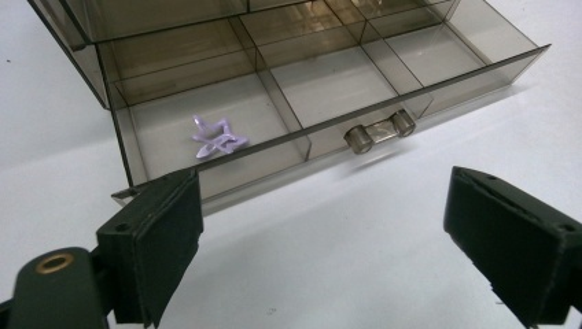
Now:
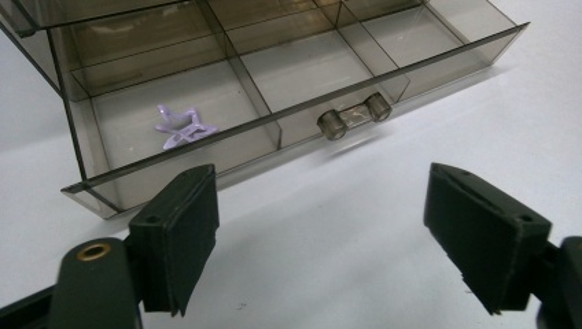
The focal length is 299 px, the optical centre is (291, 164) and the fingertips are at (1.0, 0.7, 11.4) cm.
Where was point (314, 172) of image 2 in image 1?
[339, 184]
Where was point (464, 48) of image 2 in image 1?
[486, 69]
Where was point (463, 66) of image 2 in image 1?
[483, 84]
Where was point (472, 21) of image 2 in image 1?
[492, 40]
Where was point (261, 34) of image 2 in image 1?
[289, 49]
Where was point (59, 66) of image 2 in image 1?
[105, 77]
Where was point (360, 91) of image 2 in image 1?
[386, 108]
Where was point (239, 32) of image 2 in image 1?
[269, 47]
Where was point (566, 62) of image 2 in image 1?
out of view
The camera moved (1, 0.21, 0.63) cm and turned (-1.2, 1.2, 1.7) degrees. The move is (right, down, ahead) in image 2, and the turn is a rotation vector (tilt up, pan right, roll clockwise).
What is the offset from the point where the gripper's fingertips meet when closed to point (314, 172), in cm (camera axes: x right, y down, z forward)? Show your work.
Match in image 1: (339, 184)
Lens distortion: small
Corrected for the turn = (339, 184) rotated by (1.2, -1.2, -1.7) degrees = (333, 176)
Parallax in x = 333 - 314 = 19 px
Pixels from centre = 333 - 291 = 42 px
Depth = (focal length · move right - pixels from centre · move ahead) / parallax = (299 · 1 - 42 · 0.63) / 19 = (299 - 26.46) / 19 = 272.54 / 19 = 14.3 cm
Right of the camera = (x - centre x) · depth / focal length = (314 - 291) · 14.3 / 299 = 1.1 cm
Down from the camera = (y - centre y) · depth / focal length = (172 - 164) · 14.3 / 299 = 0.4 cm
Offset = (right, down, depth) - fingertips = (1.1, 0.4, 14.3) - (1.0, 0.7, 11.4) = (0.1, -0.3, 2.9) cm
Between the fingers? no
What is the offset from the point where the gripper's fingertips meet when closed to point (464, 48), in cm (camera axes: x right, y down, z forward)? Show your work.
Match in image 1: (486, 69)
Lens distortion: small
Corrected for the turn = (486, 69) rotated by (1.2, -1.2, -1.7) degrees = (476, 58)
Parallax in x = 476 - 464 = 12 px
Pixels from centre = 476 - 291 = 185 px
Depth = (focal length · move right - pixels from centre · move ahead) / parallax = (299 · 1 - 185 · 0.63) / 12 = (299 - 116.55) / 12 = 182.45 / 12 = 15.2 cm
Right of the camera = (x - centre x) · depth / focal length = (464 - 291) · 15.2 / 299 = 8.8 cm
Down from the camera = (y - centre y) · depth / focal length = (48 - 164) · 15.2 / 299 = -5.9 cm
Offset = (right, down, depth) - fingertips = (8.8, -5.9, 15.2) - (1.0, 0.7, 11.4) = (7.8, -6.6, 3.8) cm
Between the fingers? no
